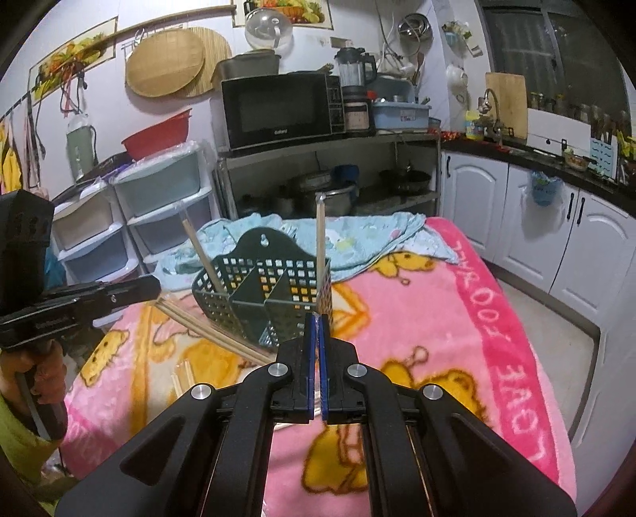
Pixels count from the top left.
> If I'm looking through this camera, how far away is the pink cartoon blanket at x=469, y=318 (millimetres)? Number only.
323
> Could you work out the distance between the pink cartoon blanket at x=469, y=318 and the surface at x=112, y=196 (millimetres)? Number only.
1049
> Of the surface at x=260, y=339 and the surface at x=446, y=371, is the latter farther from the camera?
no
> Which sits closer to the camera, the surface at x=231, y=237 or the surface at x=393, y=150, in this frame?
surface at x=231, y=237
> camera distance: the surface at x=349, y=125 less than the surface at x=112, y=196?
no
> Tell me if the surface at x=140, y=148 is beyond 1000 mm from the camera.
no
